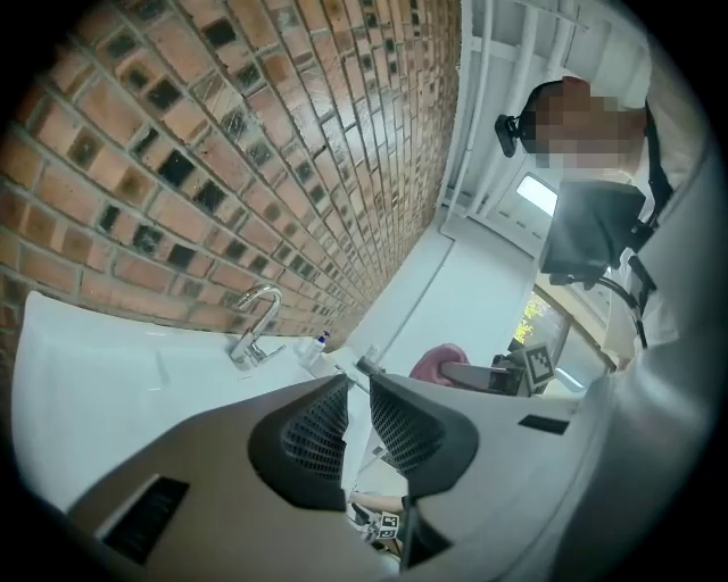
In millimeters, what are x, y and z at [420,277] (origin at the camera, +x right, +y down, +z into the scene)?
(625, -115, 1759)

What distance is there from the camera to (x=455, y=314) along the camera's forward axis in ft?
5.316

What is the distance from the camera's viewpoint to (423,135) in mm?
639

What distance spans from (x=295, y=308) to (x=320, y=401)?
63.8 centimetres

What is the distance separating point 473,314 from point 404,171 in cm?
154.8

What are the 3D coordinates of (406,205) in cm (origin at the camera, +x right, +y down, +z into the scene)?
(27.9, -51.5, 97.5)

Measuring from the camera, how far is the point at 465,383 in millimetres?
208

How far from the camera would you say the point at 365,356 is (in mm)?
1458

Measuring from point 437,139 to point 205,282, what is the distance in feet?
4.129

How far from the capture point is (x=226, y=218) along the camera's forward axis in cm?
27.4

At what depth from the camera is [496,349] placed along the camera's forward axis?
4.822 ft

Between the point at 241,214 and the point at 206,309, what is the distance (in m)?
0.246

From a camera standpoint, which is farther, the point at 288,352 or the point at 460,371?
the point at 288,352

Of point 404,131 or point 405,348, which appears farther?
point 405,348

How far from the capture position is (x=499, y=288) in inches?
63.03

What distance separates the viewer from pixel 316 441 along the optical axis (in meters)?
0.068

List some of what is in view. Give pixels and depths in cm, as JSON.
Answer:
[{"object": "faucet", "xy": [257, 324], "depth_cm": 43.0}]

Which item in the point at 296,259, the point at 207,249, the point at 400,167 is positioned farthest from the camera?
the point at 400,167
